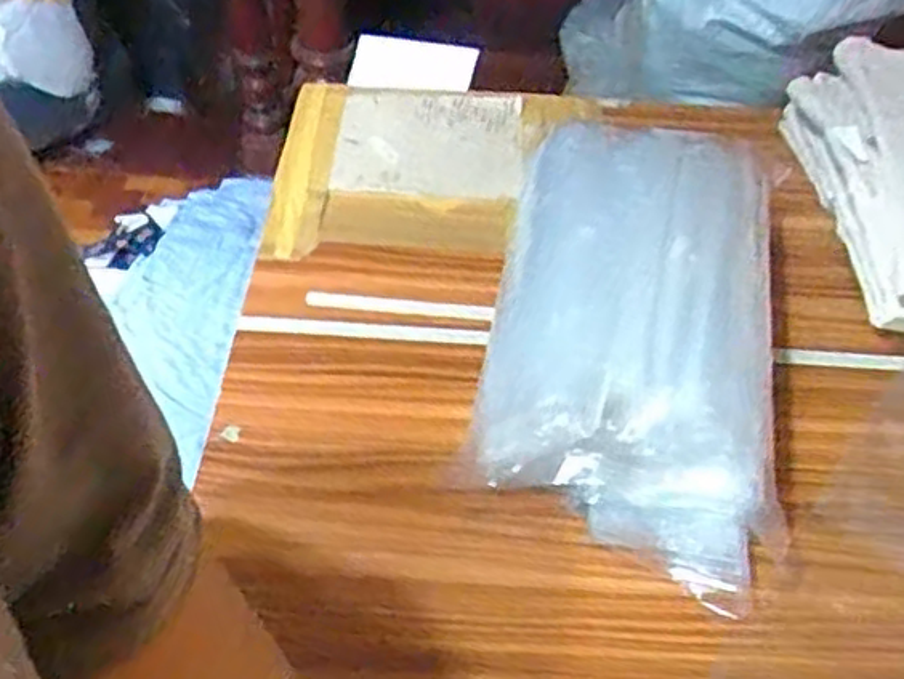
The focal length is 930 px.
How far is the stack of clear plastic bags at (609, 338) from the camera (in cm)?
59.5
